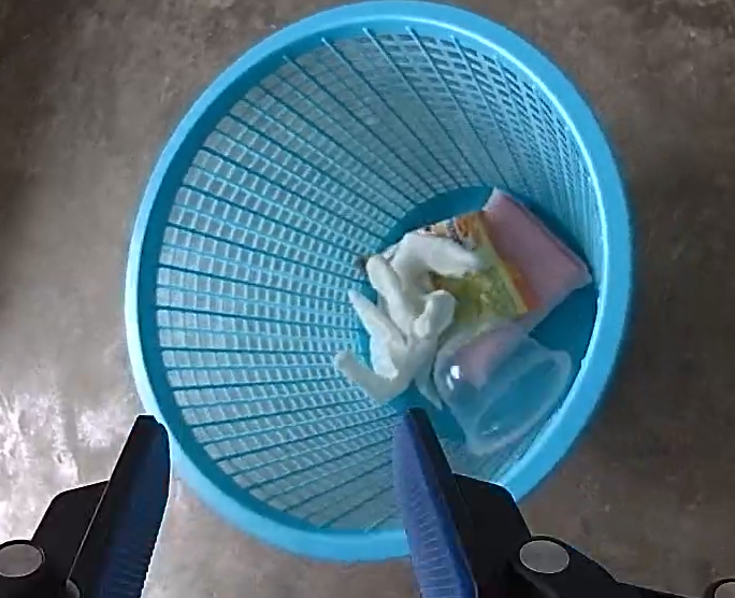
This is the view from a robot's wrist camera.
viewer distance to the crumpled white cloth glove at x=399, y=314:
43.3 centimeters
farther from viewpoint the yellow-and-pink flat wrapper at x=522, y=255 vs the spot at x=81, y=5:
the spot at x=81, y=5
depth at the spot at x=207, y=119:
36.1 centimeters
further back: the spot at x=81, y=596 or the spot at x=69, y=411:
the spot at x=69, y=411
the spot at x=219, y=223 camera distance:
39.2 centimeters
the spot at x=322, y=208 z distance from camera:
45.2 centimeters
